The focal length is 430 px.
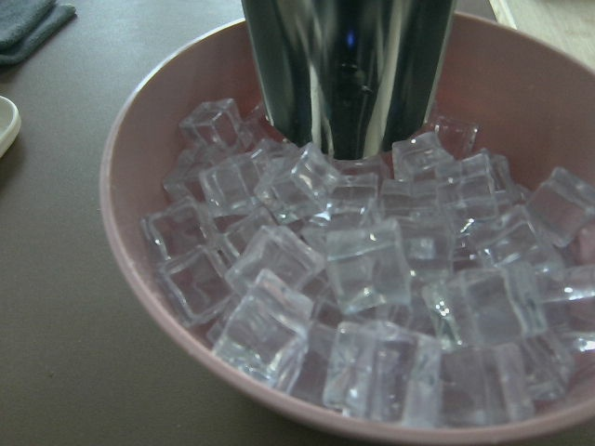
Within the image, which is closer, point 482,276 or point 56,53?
point 482,276

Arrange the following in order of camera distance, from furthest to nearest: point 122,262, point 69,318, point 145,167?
point 69,318 > point 145,167 > point 122,262

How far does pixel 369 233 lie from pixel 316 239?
0.019m

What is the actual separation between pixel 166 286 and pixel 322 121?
0.085m

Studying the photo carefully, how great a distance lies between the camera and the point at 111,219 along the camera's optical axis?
0.132 metres

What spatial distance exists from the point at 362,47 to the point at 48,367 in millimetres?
199

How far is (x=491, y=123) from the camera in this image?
0.227 metres

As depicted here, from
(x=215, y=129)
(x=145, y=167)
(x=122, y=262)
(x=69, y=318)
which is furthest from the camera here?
(x=69, y=318)

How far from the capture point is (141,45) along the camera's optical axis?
14.72 inches

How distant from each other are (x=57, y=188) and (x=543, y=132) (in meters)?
0.281

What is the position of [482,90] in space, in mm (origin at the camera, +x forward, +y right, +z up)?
(224, 96, 70)

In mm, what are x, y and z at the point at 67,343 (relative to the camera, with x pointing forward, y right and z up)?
(213, -114, -58)

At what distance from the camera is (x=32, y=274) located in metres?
0.236

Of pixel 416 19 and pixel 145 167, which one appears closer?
pixel 416 19

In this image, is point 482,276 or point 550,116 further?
point 550,116

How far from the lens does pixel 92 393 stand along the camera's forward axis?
0.652 ft

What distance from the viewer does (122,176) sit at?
155 mm

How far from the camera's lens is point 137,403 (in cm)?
19.6

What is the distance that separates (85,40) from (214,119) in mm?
259

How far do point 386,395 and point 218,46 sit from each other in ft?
0.557

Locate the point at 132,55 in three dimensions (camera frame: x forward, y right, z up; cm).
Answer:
(36.6, -14.0, 14.4)

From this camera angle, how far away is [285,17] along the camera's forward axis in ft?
0.465

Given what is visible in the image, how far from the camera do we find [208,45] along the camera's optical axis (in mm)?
203
